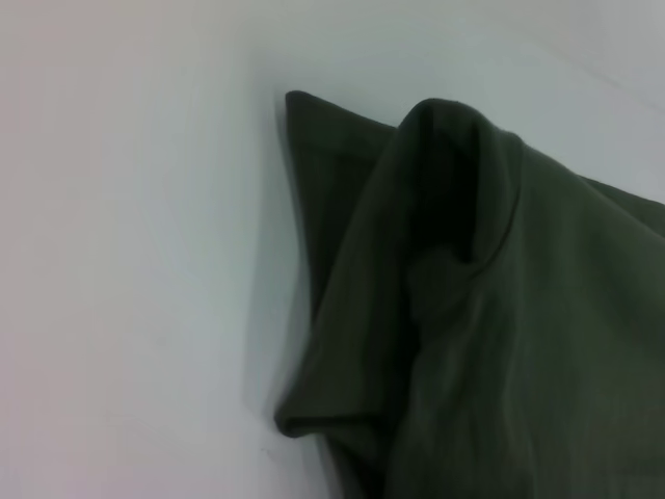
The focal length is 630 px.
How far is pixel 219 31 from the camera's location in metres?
0.223

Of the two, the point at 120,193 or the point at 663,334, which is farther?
the point at 663,334

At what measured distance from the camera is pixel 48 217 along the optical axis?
0.547 feet

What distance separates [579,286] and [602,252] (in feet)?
0.052

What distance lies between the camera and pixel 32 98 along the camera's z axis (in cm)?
17.6

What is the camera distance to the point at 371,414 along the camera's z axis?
18.6 cm

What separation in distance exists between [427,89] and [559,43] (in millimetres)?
130

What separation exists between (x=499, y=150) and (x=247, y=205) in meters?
0.081

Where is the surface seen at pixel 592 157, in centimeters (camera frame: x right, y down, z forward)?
(14.2, -5.1, 34.0)

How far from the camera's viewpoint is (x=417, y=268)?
20.1cm

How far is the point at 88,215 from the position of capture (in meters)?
0.173

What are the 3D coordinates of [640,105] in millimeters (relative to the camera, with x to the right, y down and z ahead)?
(194, -91, 394)

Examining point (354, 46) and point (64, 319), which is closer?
point (64, 319)

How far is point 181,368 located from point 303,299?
4.7 centimetres

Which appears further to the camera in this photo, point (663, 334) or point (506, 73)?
point (506, 73)

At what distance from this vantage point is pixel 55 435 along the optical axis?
150mm

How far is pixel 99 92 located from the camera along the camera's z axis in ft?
0.616

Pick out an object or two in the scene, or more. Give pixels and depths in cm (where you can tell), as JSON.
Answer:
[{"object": "dark green shirt", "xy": [520, 344]}, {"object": "bare white table", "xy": [126, 270], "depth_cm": 17.4}]
